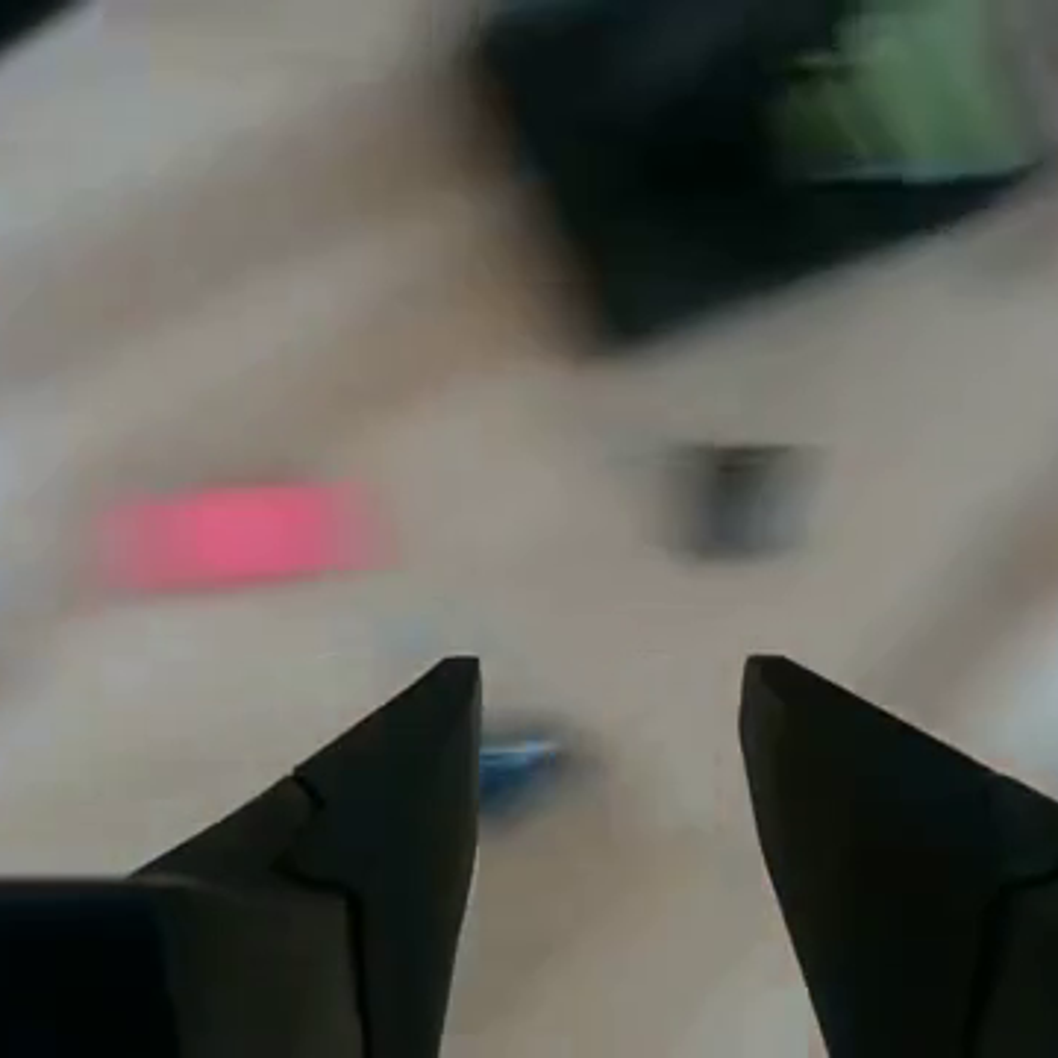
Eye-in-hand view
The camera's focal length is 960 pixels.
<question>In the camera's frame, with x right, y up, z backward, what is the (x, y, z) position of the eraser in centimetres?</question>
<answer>(-6.9, -0.1, -22.2)</answer>
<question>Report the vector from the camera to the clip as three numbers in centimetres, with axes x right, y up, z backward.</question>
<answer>(5.7, 1.3, -27.7)</answer>
